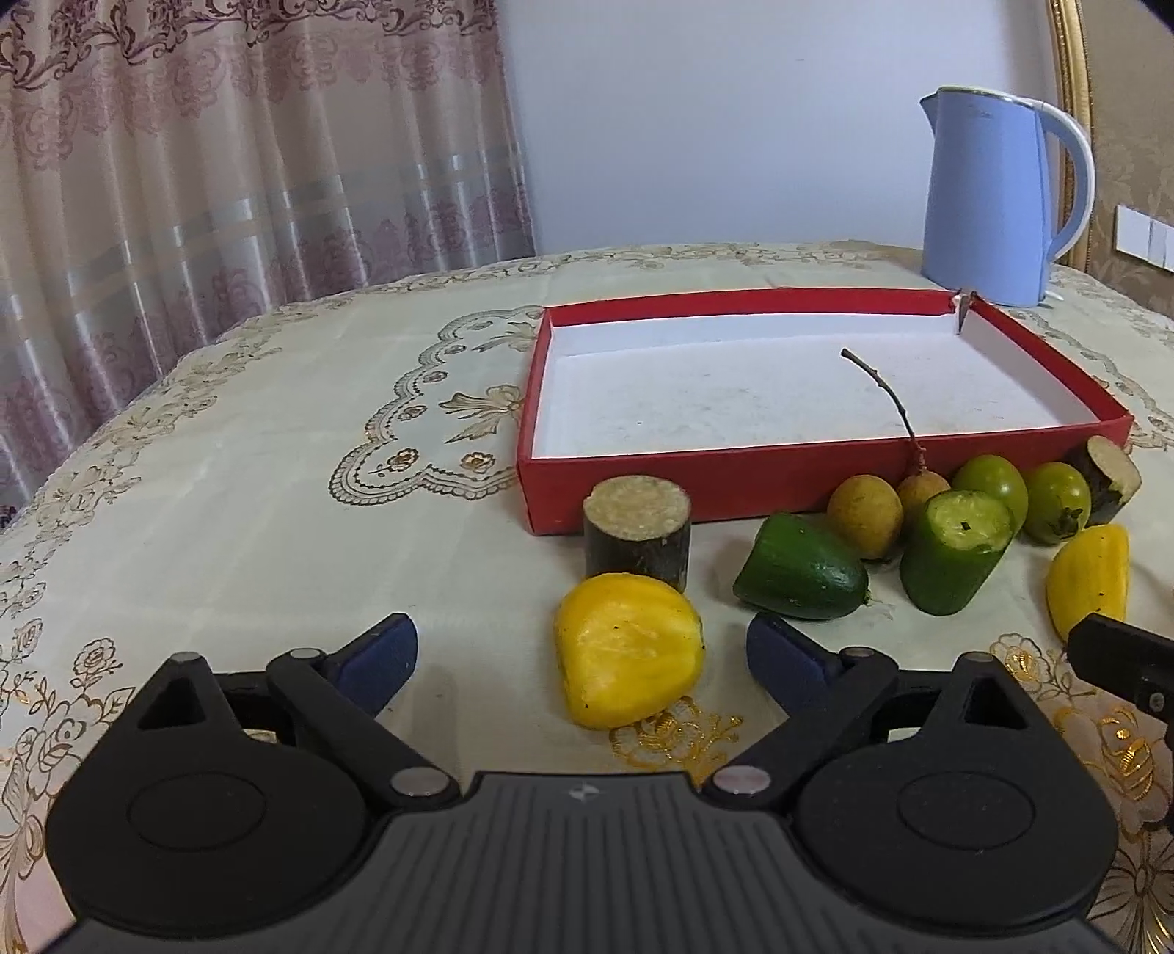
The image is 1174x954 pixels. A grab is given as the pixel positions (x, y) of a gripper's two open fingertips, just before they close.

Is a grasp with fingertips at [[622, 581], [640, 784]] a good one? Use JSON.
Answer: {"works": false, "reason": "blocked"}

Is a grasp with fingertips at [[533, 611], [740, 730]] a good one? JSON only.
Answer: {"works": true}

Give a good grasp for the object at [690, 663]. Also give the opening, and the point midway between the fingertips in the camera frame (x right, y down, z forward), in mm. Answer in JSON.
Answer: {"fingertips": [[524, 677], [739, 658]], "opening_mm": 62, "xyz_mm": [14, 52, 150]}

